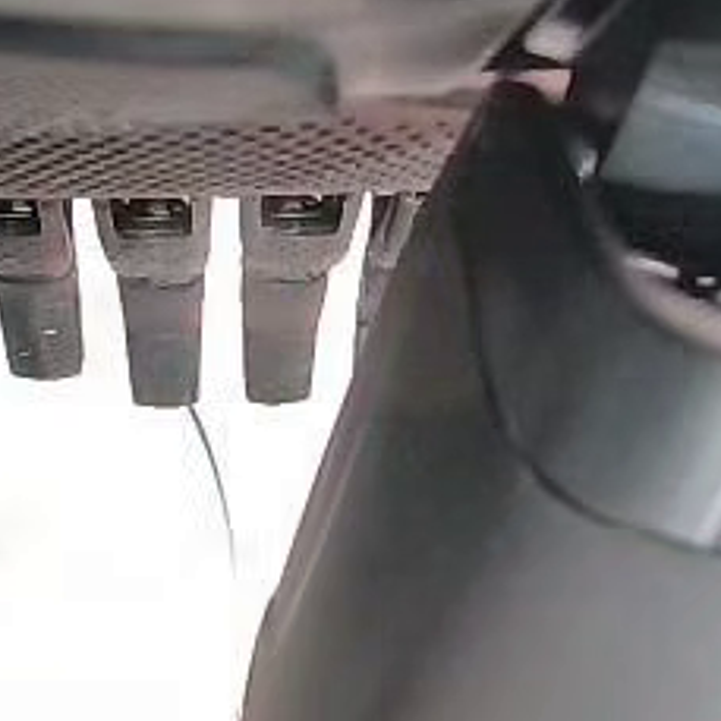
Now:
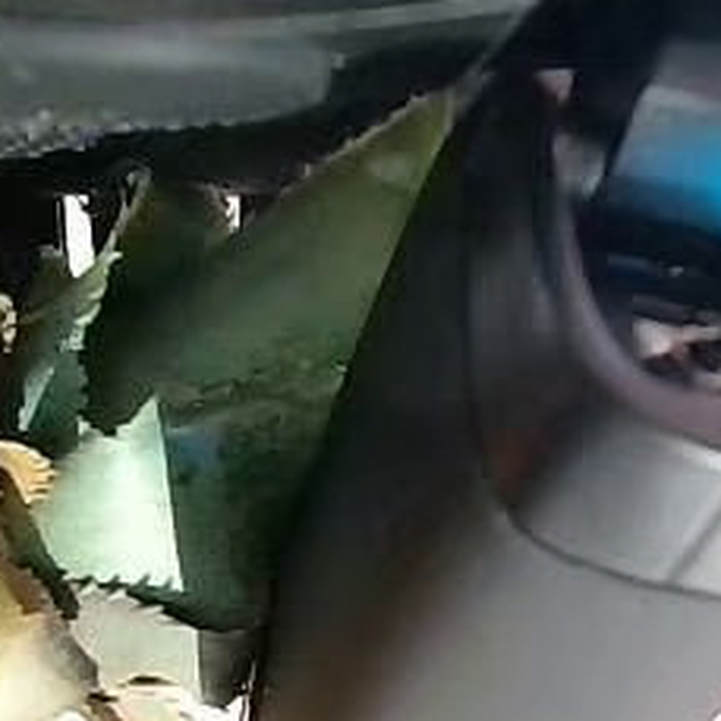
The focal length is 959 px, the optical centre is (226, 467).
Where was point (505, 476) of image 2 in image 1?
on the gripper
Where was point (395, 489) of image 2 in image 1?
on the gripper
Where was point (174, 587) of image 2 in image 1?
out of view
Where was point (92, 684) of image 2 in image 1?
out of view
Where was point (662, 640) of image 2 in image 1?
on the gripper
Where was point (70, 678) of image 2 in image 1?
out of view
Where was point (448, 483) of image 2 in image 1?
on the gripper
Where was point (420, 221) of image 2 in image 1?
on the gripper
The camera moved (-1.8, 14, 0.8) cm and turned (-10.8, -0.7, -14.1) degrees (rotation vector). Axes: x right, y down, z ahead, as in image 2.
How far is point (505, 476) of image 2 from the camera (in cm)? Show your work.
Same point in image 1: it moves with the camera, so can't triangulate
Estimated depth ≈ 5.7 cm
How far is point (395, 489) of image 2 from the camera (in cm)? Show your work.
Same point in image 1: it moves with the camera, so can't triangulate
Estimated depth ≈ 6.6 cm
